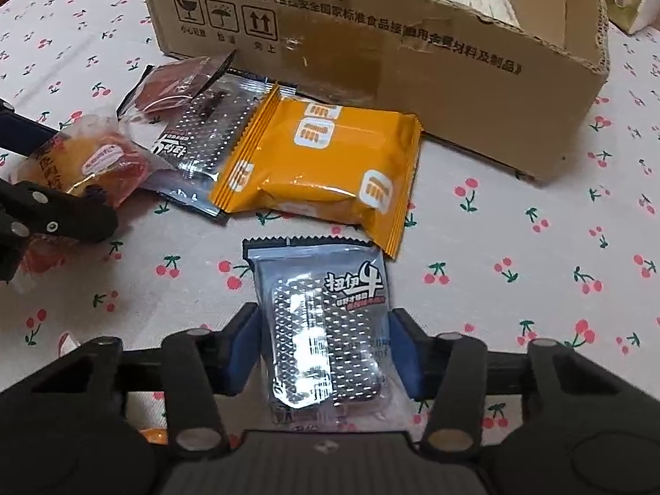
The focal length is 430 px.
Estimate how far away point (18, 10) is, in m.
0.32
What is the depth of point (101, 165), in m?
0.17
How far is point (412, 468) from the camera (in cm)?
5.0
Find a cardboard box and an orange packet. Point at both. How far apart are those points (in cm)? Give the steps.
Cardboard box: pixel (498, 91), depth ≈ 17.2 cm
Orange packet: pixel (332, 163), depth ≈ 17.6 cm
Offset in the image plane ≈ 8.0 cm
Depth offset = 17.6 − 17.2 = 0.4 cm
Distance = √(offset in the image plane² + depth offset²) = √(8.0² + 0.4²) = 8.0 cm
